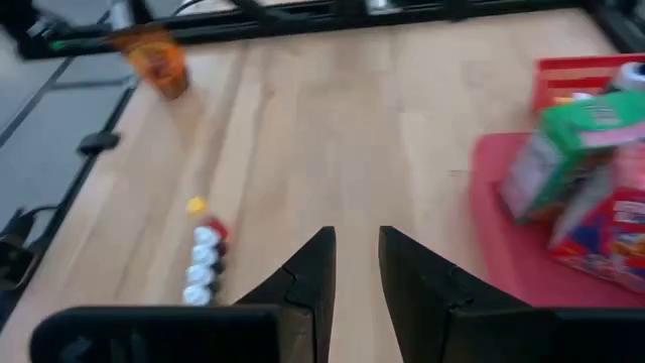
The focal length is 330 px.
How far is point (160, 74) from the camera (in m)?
0.475
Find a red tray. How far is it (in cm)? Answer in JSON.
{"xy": [565, 76], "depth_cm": 37.4}
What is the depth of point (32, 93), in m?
0.568
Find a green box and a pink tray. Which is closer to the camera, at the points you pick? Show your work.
Green box: pixel (588, 126), depth ≈ 23.1 cm
Pink tray: pixel (538, 280), depth ≈ 28.9 cm
Depths: 23.1 < 28.9
Answer: green box
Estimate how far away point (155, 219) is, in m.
0.381
